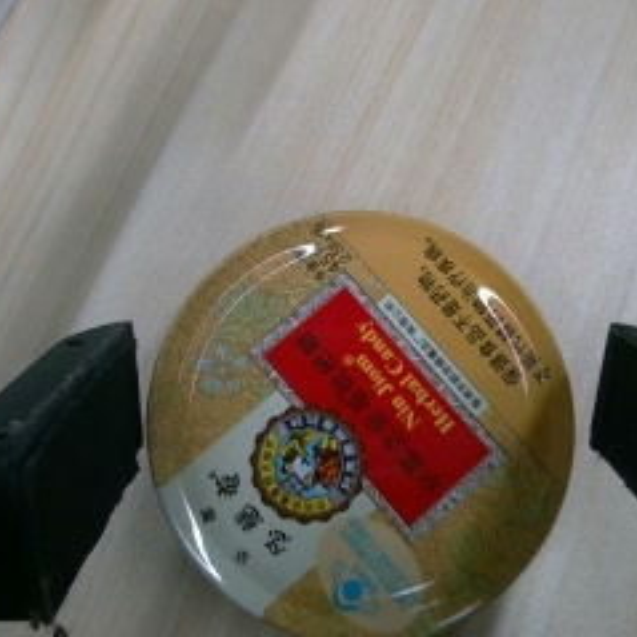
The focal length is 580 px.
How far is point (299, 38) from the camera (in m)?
0.130
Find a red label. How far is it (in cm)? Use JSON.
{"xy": [342, 363], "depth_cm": 9.6}
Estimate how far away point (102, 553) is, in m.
0.113
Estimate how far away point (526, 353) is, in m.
0.097
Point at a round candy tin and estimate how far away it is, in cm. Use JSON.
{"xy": [361, 401], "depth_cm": 9.5}
